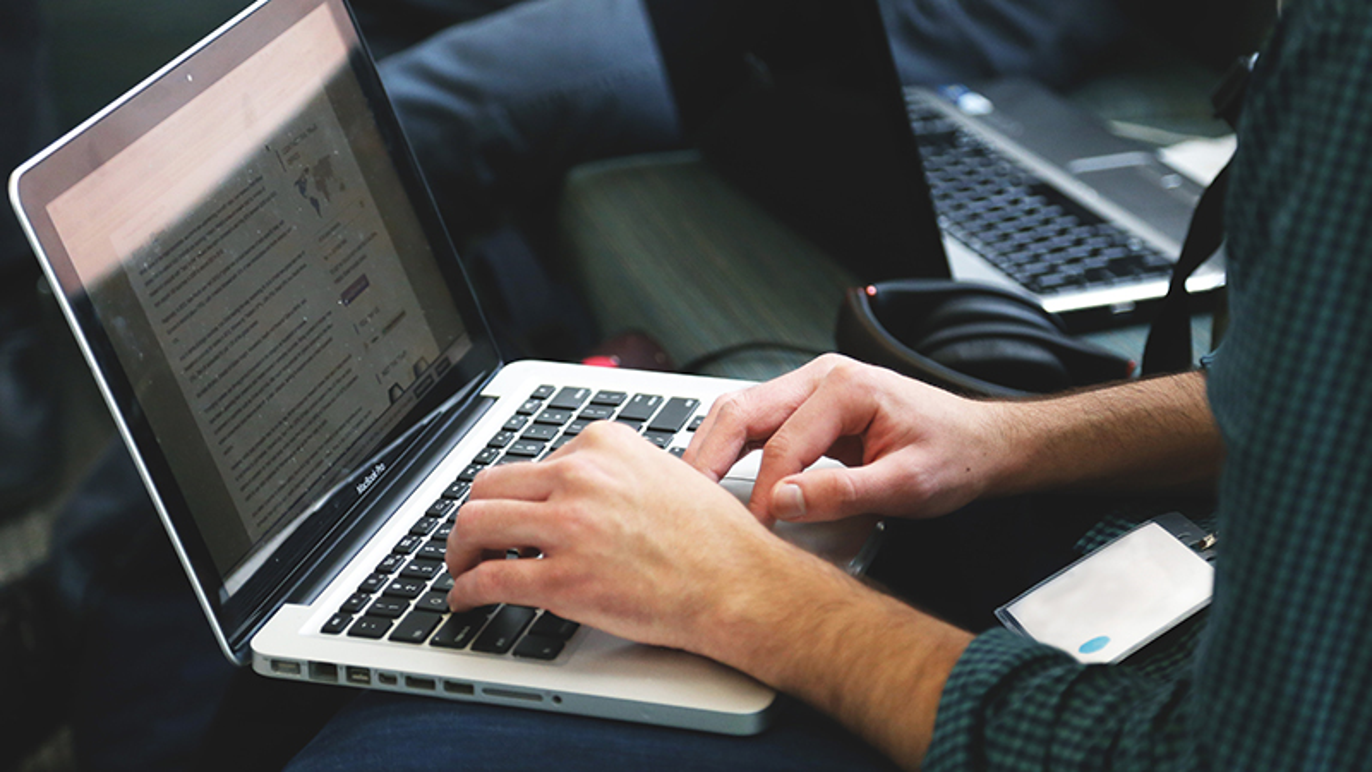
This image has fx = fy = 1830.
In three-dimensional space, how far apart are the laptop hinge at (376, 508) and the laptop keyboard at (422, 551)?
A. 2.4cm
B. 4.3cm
B
